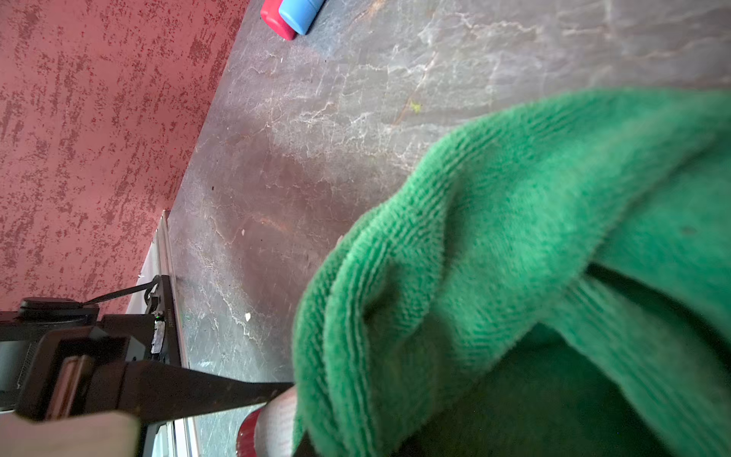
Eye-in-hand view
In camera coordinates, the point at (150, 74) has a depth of 46.2cm.
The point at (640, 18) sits 8.3cm from the camera.
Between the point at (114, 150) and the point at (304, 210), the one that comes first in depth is the point at (304, 210).
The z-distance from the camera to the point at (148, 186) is 52.9cm.
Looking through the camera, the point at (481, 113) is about 11.3cm away.
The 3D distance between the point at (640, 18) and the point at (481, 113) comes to 5.1cm.
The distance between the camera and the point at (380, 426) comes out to 6.3cm.
